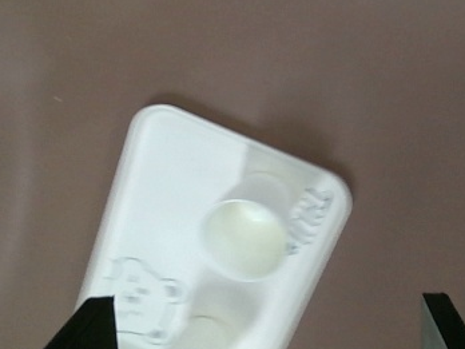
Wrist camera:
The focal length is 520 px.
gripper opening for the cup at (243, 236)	7.1 centimeters.
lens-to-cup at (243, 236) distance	46.8 centimeters.
